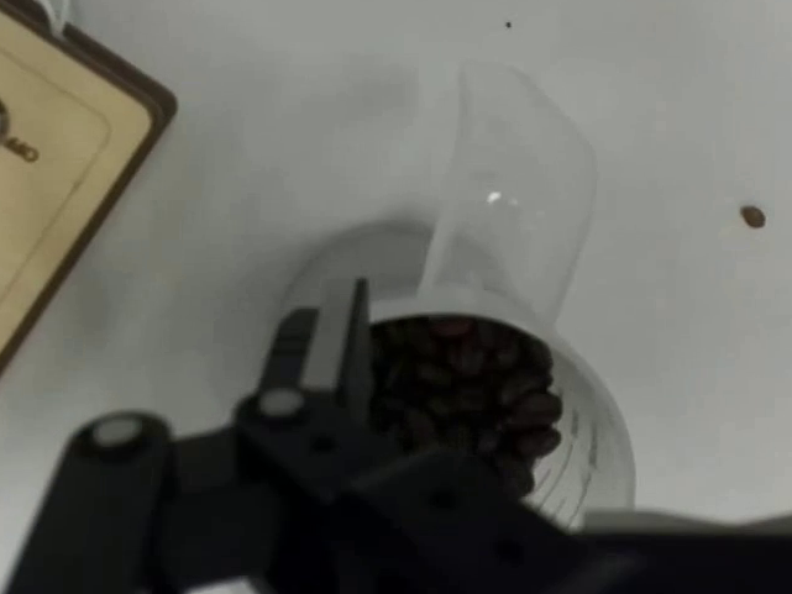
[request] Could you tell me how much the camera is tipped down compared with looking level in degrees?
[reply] 70
